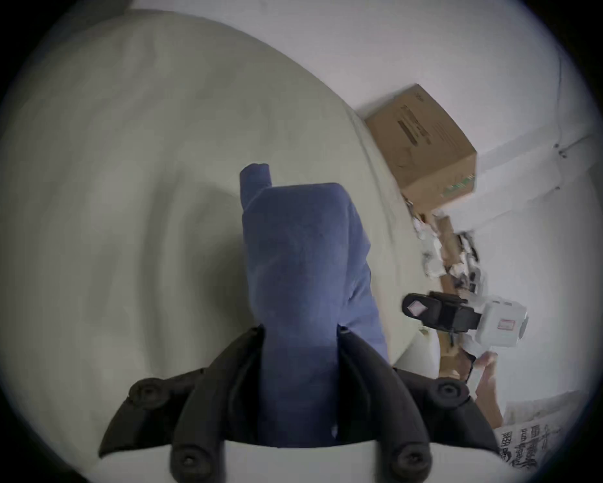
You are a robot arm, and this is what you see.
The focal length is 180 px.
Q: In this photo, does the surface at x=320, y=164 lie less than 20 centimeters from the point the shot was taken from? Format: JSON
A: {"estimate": false}
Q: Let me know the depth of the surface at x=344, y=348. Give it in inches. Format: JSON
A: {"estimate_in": 3.1}
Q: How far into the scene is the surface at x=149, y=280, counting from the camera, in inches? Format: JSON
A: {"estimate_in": 3.9}
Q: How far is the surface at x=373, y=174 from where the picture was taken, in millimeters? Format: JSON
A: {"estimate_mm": 558}
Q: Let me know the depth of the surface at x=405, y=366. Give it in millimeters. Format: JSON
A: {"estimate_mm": 315}
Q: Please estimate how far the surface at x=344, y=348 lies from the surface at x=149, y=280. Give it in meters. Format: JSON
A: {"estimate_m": 0.131}
